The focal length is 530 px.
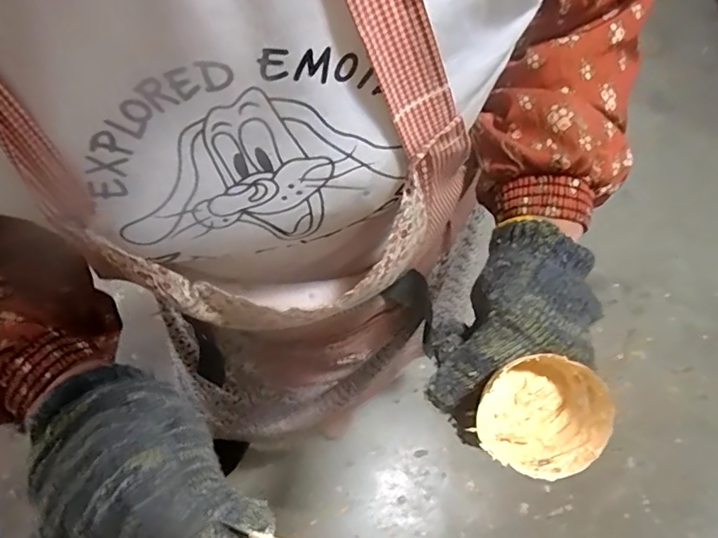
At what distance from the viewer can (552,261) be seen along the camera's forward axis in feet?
0.901

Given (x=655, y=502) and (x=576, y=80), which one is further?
(x=655, y=502)

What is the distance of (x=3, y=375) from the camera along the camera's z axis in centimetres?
28.3

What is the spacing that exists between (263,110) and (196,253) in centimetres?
8.8

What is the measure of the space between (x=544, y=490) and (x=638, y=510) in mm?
188

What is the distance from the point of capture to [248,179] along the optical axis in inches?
9.05

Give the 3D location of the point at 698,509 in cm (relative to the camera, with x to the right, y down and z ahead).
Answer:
(68.2, 48.3, 106.3)

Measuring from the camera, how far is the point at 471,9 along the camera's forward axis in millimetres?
197

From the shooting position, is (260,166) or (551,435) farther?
(551,435)

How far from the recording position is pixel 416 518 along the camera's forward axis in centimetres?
102.2

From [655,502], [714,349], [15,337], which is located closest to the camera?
[15,337]

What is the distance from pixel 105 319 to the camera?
0.331 m

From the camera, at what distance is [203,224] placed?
245mm

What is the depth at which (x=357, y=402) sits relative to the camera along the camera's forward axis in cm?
106.5

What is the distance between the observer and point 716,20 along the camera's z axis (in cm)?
163.5

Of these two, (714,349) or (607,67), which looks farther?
(714,349)

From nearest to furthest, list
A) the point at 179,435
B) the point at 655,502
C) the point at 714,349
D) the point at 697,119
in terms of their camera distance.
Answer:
the point at 179,435 < the point at 655,502 < the point at 714,349 < the point at 697,119

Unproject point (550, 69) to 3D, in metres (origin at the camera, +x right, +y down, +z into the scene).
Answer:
(0.107, -0.112, 0.295)

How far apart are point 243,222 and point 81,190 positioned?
0.068 meters

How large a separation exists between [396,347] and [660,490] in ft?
2.682

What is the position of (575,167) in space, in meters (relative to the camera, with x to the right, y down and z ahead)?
(0.118, -0.056, 0.290)

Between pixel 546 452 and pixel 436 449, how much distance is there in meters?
0.921

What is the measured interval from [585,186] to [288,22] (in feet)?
0.636
